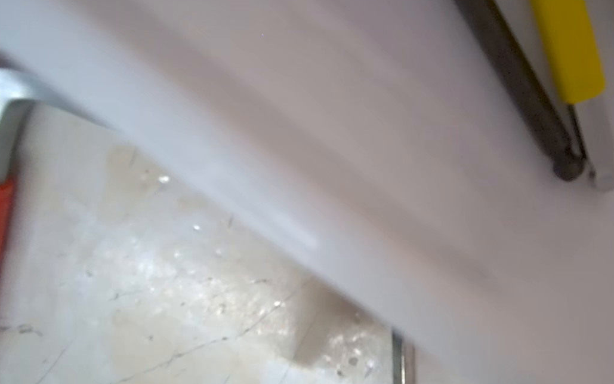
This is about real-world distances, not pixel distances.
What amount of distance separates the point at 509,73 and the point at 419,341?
0.206ft

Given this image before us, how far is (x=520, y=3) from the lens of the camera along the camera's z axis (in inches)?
3.33

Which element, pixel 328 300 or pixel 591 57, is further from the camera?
pixel 328 300

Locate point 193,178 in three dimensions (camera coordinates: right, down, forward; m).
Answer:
(-0.027, -0.003, 0.103)

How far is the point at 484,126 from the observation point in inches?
3.55

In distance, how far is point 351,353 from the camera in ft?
0.356

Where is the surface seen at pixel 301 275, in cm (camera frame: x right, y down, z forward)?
(-0.1, 2.0, 10.6)

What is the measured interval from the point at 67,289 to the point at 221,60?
72 millimetres

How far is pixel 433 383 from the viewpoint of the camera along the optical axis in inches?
4.19

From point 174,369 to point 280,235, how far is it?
0.163 feet

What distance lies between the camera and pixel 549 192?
91mm

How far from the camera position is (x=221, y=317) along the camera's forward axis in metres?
0.112

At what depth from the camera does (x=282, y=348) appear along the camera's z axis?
0.111 m

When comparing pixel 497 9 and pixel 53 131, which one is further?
pixel 53 131

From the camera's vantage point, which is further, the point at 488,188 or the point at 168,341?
the point at 168,341

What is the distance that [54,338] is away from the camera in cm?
12.1

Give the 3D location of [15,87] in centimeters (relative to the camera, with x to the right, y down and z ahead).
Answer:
(-6.6, -2.2, 10.4)

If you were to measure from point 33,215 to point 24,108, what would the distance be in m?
0.025

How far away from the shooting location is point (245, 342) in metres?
0.112

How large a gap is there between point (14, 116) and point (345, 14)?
0.265 ft
